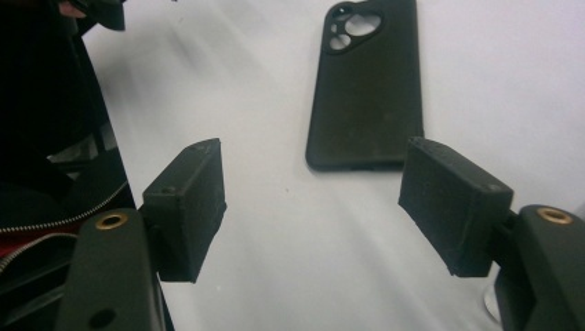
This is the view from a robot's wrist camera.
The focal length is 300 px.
The camera's distance to pixel (341, 17) comes out to 26.6 cm.
Of pixel (547, 162) and pixel (120, 255), the one with the larger depth is pixel (547, 162).
Measured from the camera, pixel (86, 248) is 6.2 cm away.
